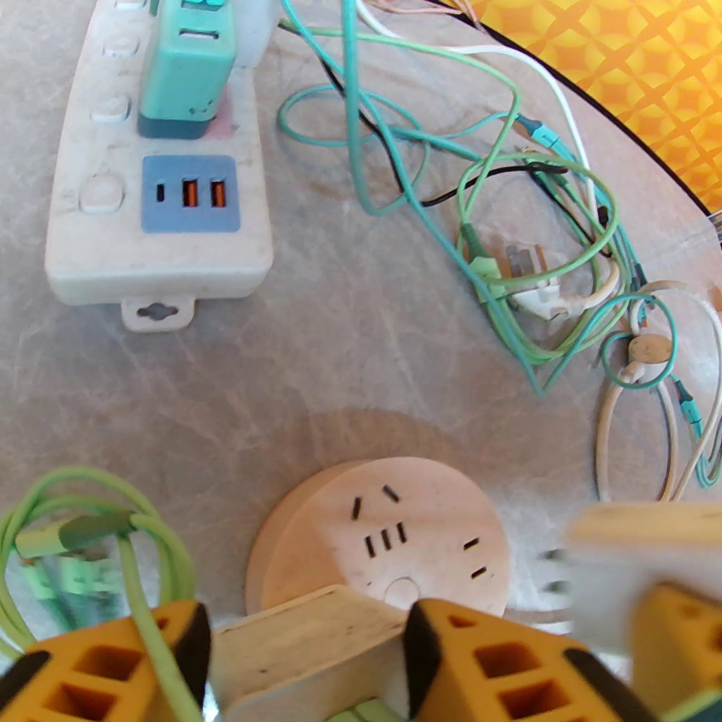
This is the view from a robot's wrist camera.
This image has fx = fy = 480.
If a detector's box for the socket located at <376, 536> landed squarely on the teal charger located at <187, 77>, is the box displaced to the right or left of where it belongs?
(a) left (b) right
a
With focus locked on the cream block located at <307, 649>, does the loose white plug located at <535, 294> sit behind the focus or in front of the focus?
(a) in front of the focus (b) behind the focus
b
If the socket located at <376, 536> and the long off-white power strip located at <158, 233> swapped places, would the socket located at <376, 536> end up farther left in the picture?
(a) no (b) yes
b
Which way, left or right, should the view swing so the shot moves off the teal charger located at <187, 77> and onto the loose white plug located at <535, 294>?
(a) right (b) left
a
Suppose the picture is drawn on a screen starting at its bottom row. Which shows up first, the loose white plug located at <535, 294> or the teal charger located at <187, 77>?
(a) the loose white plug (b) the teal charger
a
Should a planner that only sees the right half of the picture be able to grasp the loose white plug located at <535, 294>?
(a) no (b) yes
b
